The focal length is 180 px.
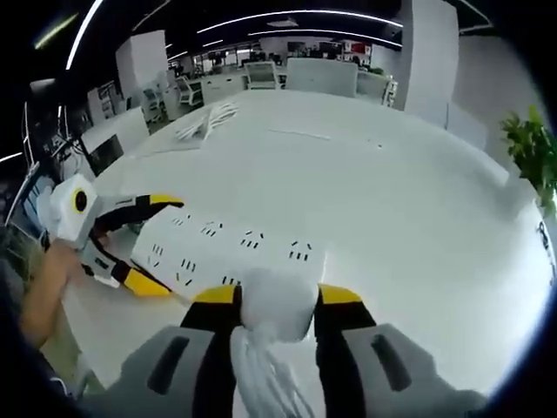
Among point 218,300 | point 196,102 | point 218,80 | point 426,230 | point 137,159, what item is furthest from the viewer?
point 196,102

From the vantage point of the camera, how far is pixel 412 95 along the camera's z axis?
156.7cm

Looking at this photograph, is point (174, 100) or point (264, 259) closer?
point (264, 259)

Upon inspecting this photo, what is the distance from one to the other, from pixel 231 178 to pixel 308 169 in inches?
4.93

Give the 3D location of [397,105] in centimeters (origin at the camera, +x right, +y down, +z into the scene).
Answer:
(177.4, -150.1, 200.1)

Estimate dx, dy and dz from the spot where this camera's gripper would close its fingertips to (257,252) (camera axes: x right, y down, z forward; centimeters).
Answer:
(-3.0, -1.4, 3.4)

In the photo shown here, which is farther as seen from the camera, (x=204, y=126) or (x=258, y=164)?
(x=204, y=126)

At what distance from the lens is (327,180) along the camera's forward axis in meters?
0.274

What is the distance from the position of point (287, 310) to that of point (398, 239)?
0.588 feet

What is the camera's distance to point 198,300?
8.1cm

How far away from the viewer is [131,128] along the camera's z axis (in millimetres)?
1383

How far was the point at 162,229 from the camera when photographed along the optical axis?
0.178 metres

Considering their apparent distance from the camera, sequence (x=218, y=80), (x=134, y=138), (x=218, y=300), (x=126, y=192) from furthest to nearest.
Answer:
(x=218, y=80)
(x=134, y=138)
(x=126, y=192)
(x=218, y=300)

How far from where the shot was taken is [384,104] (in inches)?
65.28

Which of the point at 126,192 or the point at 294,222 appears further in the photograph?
the point at 126,192

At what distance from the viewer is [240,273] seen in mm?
147

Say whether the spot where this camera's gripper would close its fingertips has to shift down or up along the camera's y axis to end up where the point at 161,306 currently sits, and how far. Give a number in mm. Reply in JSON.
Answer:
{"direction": "down", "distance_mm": 49}

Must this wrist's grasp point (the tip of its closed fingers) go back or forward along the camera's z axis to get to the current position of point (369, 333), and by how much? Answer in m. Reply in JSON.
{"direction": "back", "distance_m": 0.074}

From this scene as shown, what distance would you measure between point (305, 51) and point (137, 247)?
4687 millimetres

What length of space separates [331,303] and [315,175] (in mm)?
225

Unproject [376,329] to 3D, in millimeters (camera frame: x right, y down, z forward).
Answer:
(40, 50, 54)

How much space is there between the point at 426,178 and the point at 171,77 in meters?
3.745

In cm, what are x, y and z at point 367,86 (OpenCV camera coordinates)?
(103.5, -138.6, 160.2)

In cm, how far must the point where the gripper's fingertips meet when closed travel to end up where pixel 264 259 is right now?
3.8

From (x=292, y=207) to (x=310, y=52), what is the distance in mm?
4574

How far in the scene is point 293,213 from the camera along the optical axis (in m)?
0.229

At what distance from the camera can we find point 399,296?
14.2 centimetres
